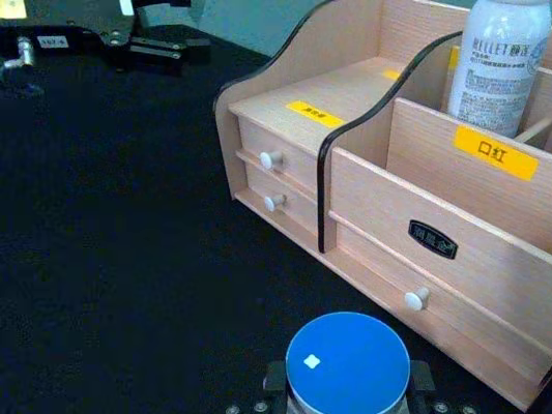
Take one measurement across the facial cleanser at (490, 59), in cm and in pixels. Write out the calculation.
Physical size ≈ 4.2 cm
Endpoints: (460, 52), (536, 70)
Apparent size = √((536 − 460)² + (70 − 52)²) = 78 px
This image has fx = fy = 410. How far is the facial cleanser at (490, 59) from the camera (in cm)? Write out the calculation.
Depth = focal length × physical size / apparent size = 410 × 4.2 / 78 = 22.1 cm
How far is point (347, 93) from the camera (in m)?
0.322
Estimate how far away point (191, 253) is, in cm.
30.7
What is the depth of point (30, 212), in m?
0.340
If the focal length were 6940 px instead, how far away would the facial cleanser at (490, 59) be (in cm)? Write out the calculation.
Depth = focal length × physical size / apparent size = 6940 × 4.2 / 78 = 373.7 cm
